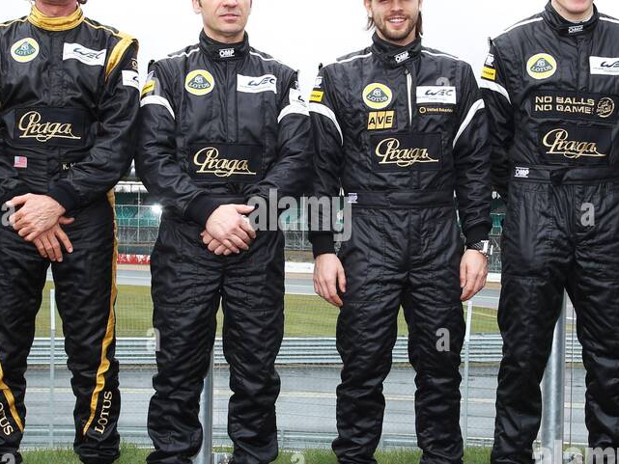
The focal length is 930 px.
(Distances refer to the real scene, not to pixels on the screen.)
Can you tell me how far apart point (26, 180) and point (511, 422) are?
95.2 inches

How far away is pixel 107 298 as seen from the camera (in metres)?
3.97

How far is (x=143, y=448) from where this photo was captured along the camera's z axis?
5.65 metres

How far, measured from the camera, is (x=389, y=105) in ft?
13.7

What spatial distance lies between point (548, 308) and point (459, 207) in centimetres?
61

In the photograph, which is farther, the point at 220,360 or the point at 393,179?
the point at 220,360

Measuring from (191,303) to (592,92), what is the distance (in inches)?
80.5

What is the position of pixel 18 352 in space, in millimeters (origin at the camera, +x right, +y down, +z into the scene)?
(-1246, 518, 3939)

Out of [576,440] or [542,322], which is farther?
[576,440]

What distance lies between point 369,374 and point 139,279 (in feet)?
3.93

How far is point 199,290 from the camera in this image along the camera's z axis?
3989 millimetres

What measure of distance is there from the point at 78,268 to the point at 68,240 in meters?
0.13

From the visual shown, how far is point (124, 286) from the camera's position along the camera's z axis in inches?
168

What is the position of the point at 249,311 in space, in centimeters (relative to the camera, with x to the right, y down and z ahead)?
(-26, 34, 400)

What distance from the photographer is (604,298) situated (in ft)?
13.8

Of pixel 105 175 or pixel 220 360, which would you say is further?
pixel 220 360

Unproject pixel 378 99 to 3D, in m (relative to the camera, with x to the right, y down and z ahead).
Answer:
(0.31, -0.59, 4.20)

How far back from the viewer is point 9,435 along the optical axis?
394cm

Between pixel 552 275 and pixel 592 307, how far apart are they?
240 mm

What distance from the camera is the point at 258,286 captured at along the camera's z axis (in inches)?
158

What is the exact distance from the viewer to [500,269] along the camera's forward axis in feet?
14.4
